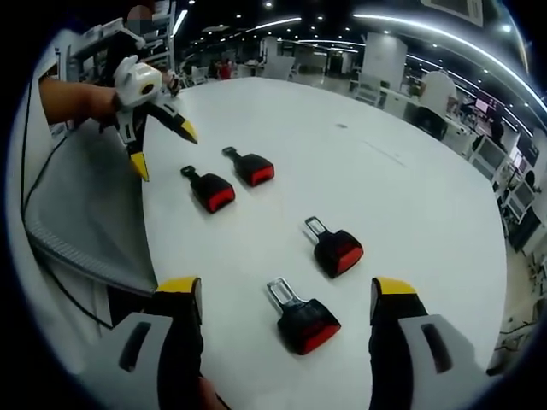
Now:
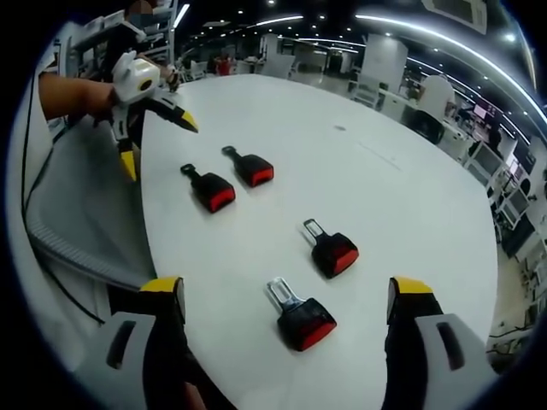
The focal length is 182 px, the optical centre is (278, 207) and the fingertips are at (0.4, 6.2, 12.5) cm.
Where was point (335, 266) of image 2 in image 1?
[339, 265]
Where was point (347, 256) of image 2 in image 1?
[351, 254]
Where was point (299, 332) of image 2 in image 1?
[300, 335]
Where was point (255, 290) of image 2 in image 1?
[256, 291]
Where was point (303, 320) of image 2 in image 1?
[305, 322]
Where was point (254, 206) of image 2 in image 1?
[255, 205]
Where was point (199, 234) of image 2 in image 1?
[199, 234]
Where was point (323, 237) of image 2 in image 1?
[326, 234]
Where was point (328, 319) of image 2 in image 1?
[331, 321]
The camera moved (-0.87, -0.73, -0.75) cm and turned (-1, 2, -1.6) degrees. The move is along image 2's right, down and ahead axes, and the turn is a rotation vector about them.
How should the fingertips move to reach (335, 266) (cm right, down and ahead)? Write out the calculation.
Same point in image 1: (339, 265)
Lens distortion: small
Corrected for the turn = (339, 265) rotated by (1, -2, 1.6) degrees = (330, 262)
Parallax in x = 330 − 335 = -5 px, too small to triangulate
Estimated depth ≈ 21.4 cm
Right of the camera ≈ 7.2 cm
Down from the camera ≈ 7.6 cm
Offset = (right, down, depth) − fingertips = (7.2, 7.6, 21.4) − (0.4, 6.2, 12.5) = (6.8, 1.4, 8.9) cm
Would closing now pinch that exact spot? no
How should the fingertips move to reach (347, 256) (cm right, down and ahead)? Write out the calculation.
Same point in image 1: (351, 254)
Lens distortion: small
Corrected for the turn = (351, 254) rotated by (1, -2, 1.6) degrees = (342, 252)
Parallax in x = 342 − 347 = -5 px, too small to triangulate
Estimated depth ≈ 22.1 cm
Right of the camera ≈ 9.1 cm
Down from the camera ≈ 6.5 cm
Offset = (right, down, depth) − fingertips = (9.1, 6.5, 22.1) − (0.4, 6.2, 12.5) = (8.7, 0.3, 9.6) cm
Would closing now pinch that exact spot? no
